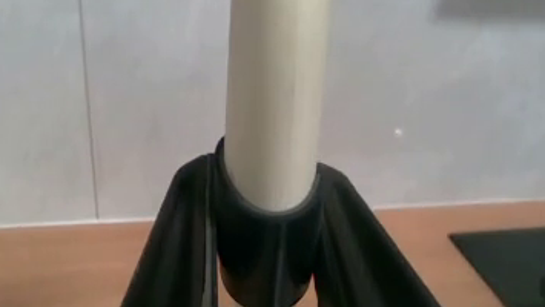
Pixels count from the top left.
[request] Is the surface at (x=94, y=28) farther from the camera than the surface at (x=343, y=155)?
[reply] no
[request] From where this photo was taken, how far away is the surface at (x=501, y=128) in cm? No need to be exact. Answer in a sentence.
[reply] The depth is 84 centimeters.
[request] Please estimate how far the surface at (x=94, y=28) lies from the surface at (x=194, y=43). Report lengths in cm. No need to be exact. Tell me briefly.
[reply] 12 centimeters or so.
